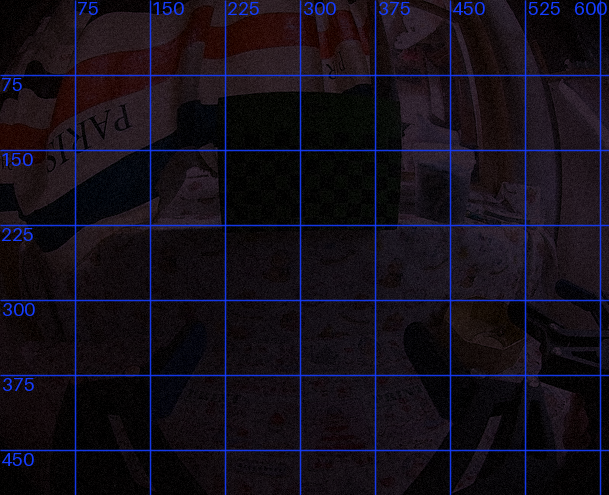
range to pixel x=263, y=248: 24.1 cm.
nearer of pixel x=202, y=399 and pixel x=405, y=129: Pixel x=202, y=399.
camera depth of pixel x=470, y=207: 34.4 cm.
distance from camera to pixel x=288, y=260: 24.8 cm.
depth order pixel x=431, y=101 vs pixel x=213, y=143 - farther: Pixel x=431, y=101.
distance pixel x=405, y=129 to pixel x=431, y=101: 67.9 cm.
